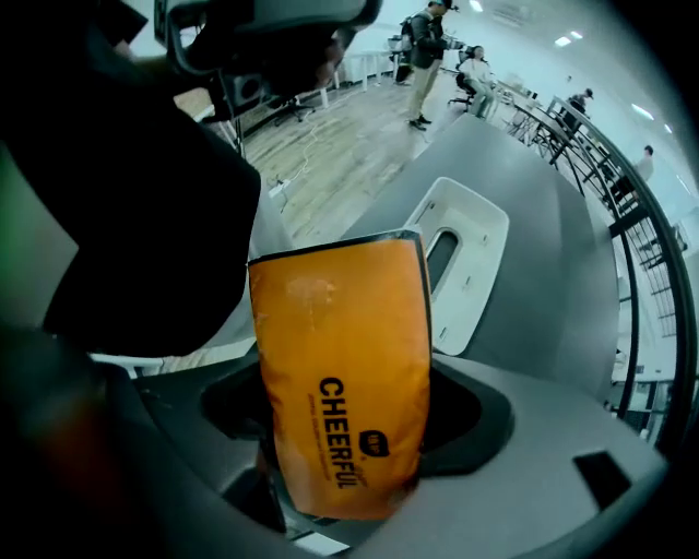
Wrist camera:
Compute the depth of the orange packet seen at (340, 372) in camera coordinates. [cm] 7.5 centimeters
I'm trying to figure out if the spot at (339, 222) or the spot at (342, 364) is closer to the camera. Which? The spot at (342, 364)
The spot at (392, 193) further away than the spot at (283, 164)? Nope
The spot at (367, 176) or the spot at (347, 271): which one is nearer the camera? The spot at (347, 271)
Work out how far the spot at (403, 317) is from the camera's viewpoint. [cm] 7.7 centimeters
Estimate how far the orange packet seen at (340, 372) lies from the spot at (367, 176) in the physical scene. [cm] 177.4 centimeters
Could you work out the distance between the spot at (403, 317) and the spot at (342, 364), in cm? 3.8 centimeters
